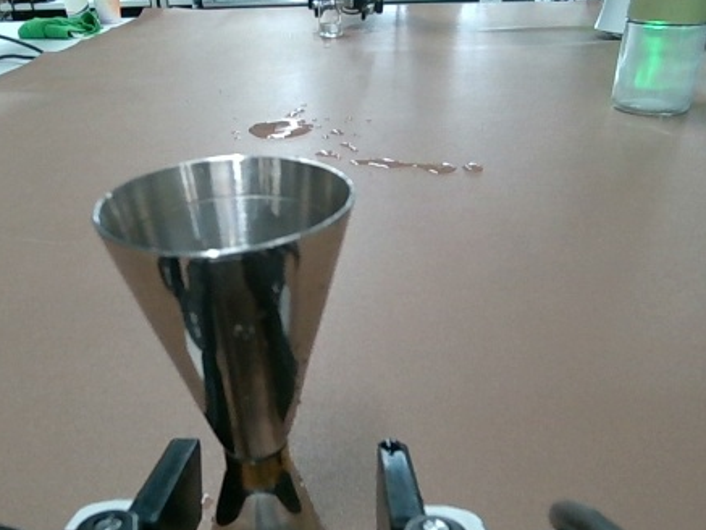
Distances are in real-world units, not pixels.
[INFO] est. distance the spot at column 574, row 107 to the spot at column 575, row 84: 0.115 m
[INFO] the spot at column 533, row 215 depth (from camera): 0.403 m
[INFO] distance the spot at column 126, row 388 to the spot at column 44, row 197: 0.248 m
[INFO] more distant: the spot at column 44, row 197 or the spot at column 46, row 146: The spot at column 46, row 146
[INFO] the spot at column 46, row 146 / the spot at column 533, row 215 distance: 0.427 m
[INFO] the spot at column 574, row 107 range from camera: 0.653 m
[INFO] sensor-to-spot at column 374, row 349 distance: 0.273 m
